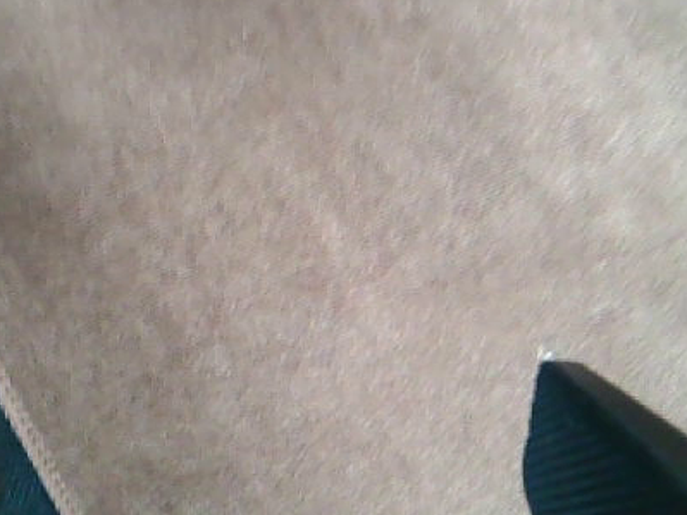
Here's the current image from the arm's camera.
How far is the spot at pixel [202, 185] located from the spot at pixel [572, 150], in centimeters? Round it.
10 centimeters
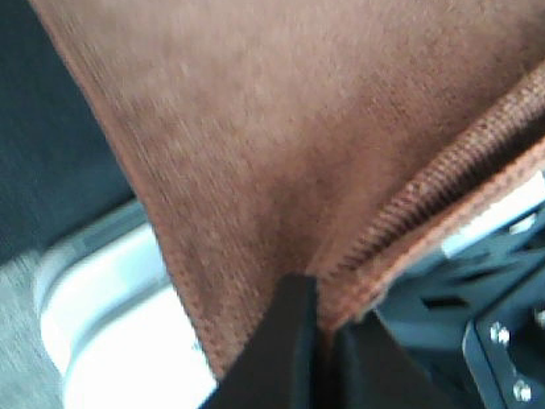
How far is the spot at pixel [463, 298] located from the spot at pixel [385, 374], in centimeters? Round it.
32 centimeters
